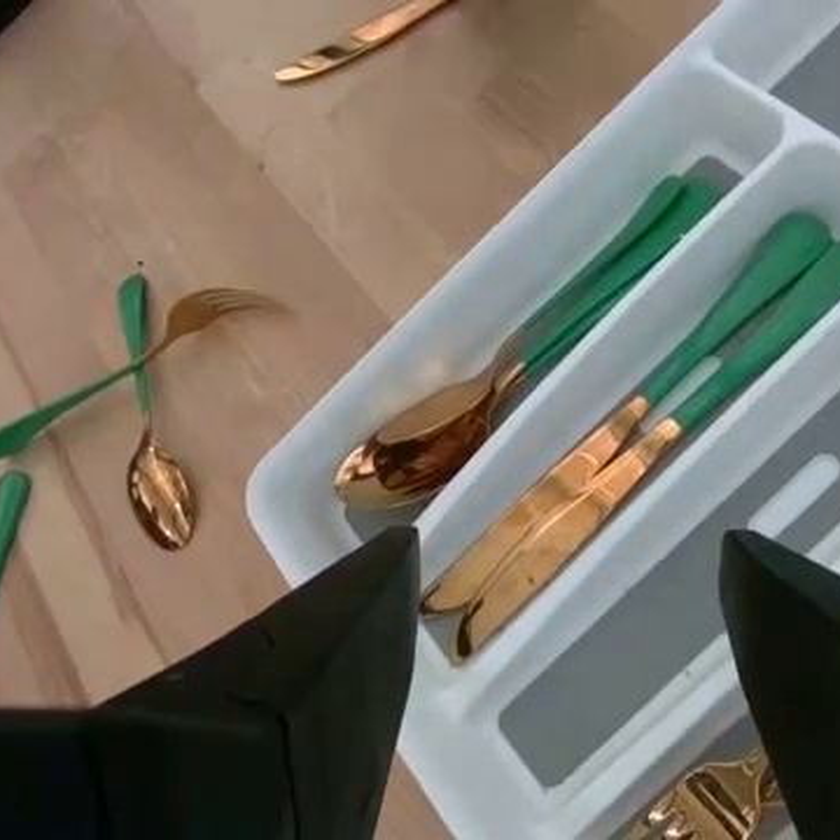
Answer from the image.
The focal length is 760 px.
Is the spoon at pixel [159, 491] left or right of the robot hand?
Left.

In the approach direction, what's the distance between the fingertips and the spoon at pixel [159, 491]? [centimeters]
25.3 centimeters.

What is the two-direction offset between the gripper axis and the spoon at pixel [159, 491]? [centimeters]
Left 18.7 centimeters, down 11.2 centimeters.

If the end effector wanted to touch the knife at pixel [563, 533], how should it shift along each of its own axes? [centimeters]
Right 1.3 centimeters, down 9.3 centimeters, forward 17.4 centimeters.

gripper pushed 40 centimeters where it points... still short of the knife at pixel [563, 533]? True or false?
False.

